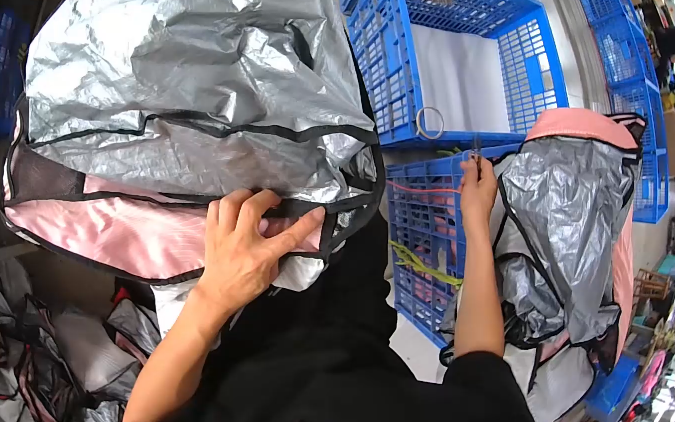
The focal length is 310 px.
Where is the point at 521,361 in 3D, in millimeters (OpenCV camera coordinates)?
(436, 358, 550)

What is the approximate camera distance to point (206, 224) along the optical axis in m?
0.337

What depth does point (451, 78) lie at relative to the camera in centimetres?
121.0

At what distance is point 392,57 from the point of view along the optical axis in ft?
2.762

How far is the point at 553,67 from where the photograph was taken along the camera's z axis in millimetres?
923

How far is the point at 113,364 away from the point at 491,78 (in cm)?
192.3

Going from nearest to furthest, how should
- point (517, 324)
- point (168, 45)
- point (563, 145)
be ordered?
point (168, 45) → point (563, 145) → point (517, 324)

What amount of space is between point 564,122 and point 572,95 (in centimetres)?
162.6

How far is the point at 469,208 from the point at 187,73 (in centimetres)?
47.0

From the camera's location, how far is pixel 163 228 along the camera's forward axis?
0.344 m

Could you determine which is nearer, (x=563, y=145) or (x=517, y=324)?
(x=563, y=145)

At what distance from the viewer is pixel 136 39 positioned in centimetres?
14.2

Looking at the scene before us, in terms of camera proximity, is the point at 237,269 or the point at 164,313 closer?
the point at 237,269

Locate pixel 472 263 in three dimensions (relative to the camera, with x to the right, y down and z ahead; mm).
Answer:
(229, 92, 475)

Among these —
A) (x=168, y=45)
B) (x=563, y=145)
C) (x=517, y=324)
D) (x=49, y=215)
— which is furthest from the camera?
(x=517, y=324)

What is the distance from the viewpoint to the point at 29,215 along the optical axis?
261mm

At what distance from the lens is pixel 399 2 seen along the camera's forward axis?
69.9 cm

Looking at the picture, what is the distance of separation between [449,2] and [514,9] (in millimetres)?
318

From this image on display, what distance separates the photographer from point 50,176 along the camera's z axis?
27.9cm

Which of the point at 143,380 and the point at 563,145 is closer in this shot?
the point at 143,380

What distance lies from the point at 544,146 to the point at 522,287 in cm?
26.6

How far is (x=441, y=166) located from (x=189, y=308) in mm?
687

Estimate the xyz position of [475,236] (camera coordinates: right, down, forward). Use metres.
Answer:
(0.234, 0.048, 0.478)
